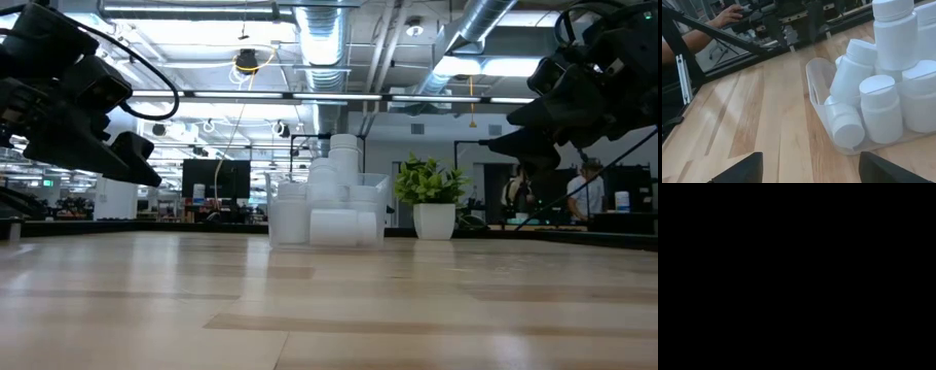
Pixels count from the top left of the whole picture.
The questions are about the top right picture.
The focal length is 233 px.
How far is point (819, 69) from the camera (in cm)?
34.0
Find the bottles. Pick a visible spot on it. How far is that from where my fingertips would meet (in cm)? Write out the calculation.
Where the fingertips would meet: at (811, 160), depth ≈ 10.9 cm
Bottles: at (903, 91), depth ≈ 23.4 cm
Ahead = object depth − fingertip depth = 23.4 − 10.9 = 12.5 cm
Right of the fingertips ≈ 10.5 cm
Down from the fingertips ≈ -4.9 cm
Straight-line distance = √(ahead² + right² + down²) = √(12.5² + 10.5² + (-4.9)²) = 17.0 cm
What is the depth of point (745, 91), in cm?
55.9
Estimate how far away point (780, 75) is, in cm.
56.0
